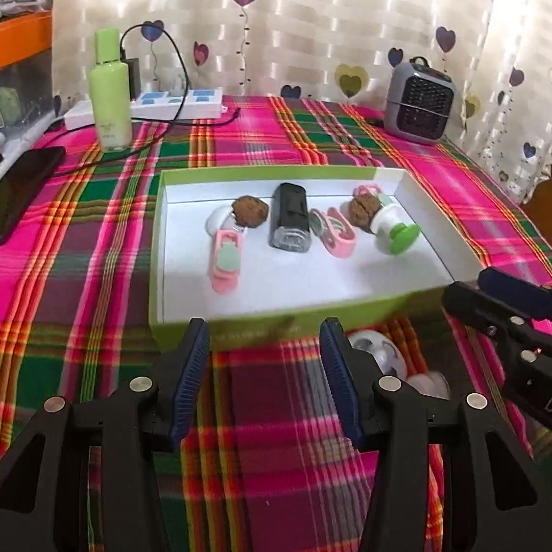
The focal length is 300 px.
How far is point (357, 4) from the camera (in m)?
0.42
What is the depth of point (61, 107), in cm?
43.8
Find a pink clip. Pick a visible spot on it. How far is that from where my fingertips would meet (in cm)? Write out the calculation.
Where the fingertips would meet: at (263, 327), depth ≈ 13.1 cm
Pink clip: at (333, 228), depth ≈ 23.2 cm
Forward = object depth − fingertip depth = 23.2 − 13.1 = 10.1 cm
Right of the fingertips ≈ 5.5 cm
Down from the fingertips ≈ -5.1 cm
Distance = √(forward² + right² + down²) = √(10.1² + 5.5² + (-5.1)²) = 12.6 cm
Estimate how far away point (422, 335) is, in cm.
18.9
